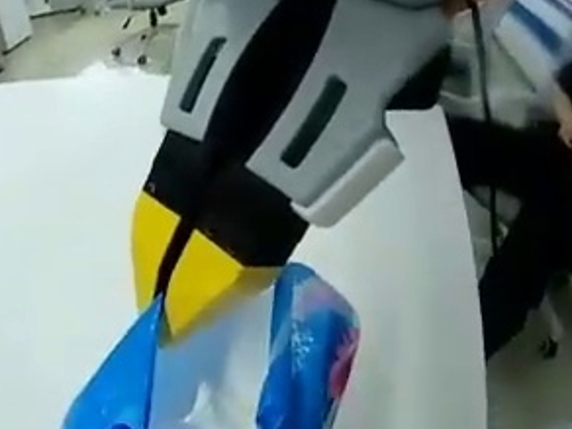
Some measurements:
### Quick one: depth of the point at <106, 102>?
62.8 cm

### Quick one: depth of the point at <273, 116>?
11.6 cm

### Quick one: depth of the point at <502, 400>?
101.8 cm

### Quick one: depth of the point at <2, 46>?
267.6 cm

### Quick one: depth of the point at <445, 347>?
33.2 cm

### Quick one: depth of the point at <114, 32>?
298.9 cm

